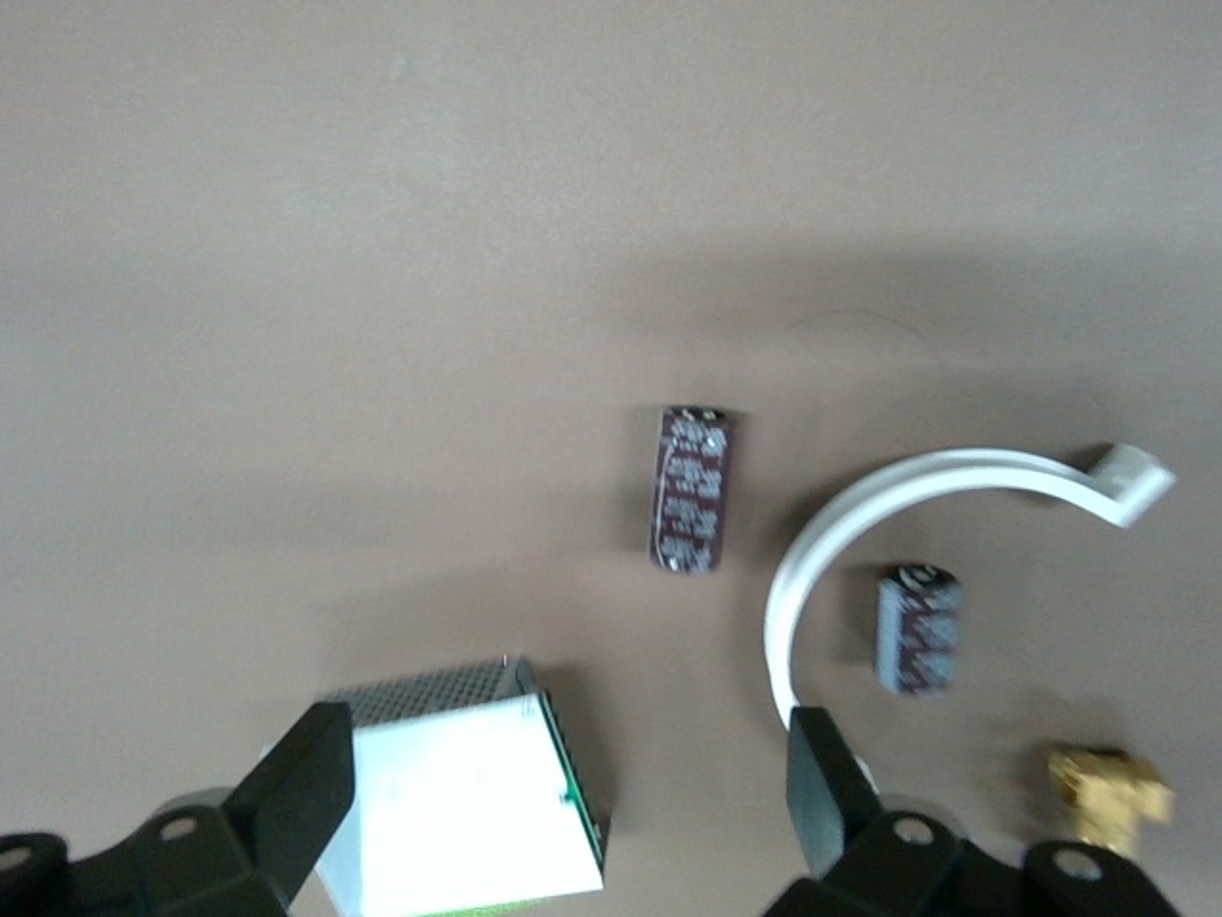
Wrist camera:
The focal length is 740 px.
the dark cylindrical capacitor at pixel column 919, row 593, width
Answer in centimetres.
2.9 cm
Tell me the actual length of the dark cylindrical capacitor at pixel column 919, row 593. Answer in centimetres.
5.2 cm
